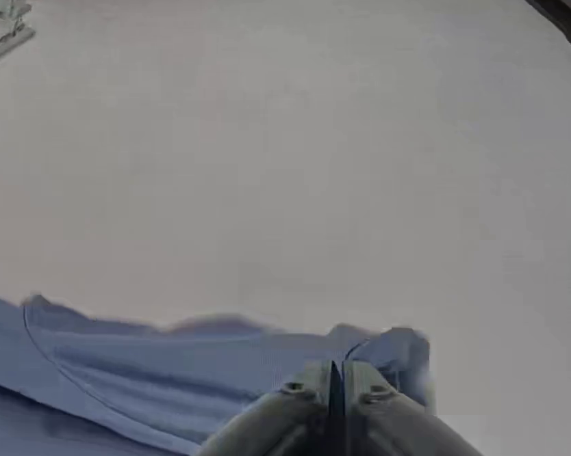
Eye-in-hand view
Measured from the camera, the point at (412, 124) is 391 mm away.
The picture puts the point at (344, 15) at a depth of 585 mm.
Of the point at (502, 104) and the point at (535, 2), the one sitting further away is the point at (535, 2).
The estimated depth of the point at (224, 229) from the camera is 338 mm.
The camera's distance to the point at (200, 282) comes out to 307 mm.
